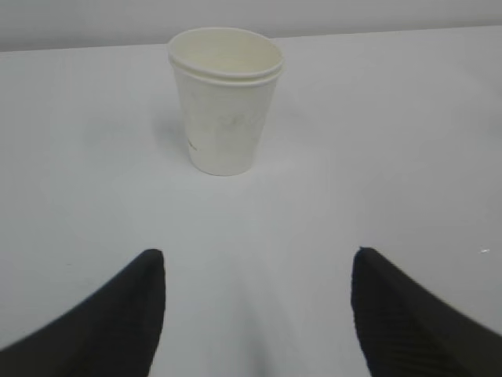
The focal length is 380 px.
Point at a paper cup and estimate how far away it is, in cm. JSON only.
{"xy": [226, 103], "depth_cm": 24.4}
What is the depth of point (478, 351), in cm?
6.7
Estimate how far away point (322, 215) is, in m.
0.27
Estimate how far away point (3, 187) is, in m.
0.27
